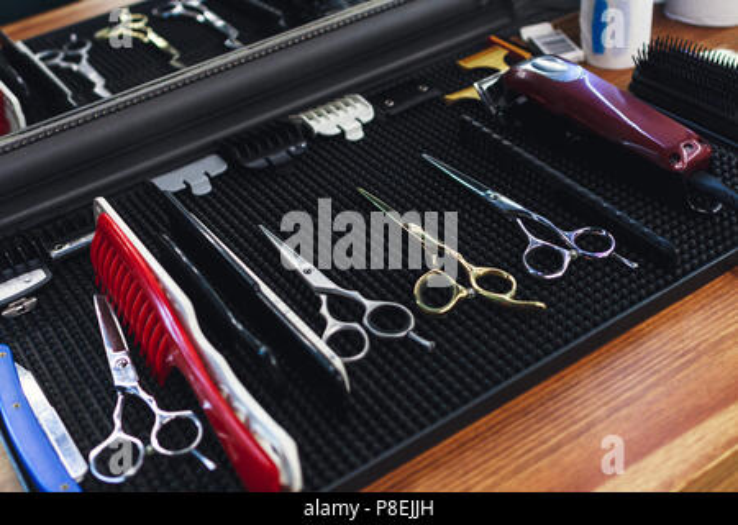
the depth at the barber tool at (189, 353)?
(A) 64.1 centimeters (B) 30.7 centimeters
A
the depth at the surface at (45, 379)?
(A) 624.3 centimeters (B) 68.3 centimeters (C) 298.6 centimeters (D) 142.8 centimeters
B
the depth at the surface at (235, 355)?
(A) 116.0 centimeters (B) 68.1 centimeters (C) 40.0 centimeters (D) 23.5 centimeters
B
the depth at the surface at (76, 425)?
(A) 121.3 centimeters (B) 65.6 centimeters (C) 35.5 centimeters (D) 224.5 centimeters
B
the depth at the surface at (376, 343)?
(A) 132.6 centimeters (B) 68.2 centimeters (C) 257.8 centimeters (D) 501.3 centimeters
B
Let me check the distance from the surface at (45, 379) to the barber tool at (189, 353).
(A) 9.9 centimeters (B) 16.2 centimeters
A
